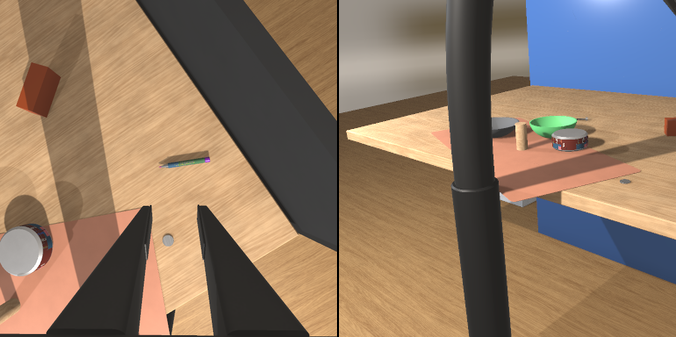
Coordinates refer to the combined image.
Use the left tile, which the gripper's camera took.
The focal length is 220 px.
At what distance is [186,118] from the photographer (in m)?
0.398

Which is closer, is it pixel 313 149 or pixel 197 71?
pixel 313 149

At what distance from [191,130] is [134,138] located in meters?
0.105

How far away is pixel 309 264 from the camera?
1.011 meters

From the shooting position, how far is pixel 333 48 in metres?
1.062

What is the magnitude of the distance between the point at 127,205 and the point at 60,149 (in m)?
0.169

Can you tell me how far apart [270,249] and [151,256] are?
20.0 centimetres

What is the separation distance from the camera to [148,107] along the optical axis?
0.408m

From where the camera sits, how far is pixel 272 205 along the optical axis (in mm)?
371

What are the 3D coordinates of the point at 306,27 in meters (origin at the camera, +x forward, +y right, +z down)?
(1.084, 0.673, -0.688)

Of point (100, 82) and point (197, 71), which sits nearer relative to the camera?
point (197, 71)

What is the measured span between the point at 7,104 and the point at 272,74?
48.6 centimetres

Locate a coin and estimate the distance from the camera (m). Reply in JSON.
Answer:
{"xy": [168, 240], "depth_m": 0.385}

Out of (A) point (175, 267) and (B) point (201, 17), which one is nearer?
(B) point (201, 17)

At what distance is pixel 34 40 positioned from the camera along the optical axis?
446 millimetres

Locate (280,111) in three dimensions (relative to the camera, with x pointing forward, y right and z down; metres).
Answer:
(0.210, 0.106, -0.054)

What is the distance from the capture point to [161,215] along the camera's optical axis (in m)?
0.392

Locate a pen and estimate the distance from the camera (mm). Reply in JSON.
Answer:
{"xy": [186, 163], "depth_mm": 384}

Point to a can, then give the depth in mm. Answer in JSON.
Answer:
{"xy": [25, 249], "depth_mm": 380}

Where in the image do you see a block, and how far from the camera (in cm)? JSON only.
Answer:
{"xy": [38, 89], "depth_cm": 39.5}

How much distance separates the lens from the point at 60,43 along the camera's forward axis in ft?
1.439
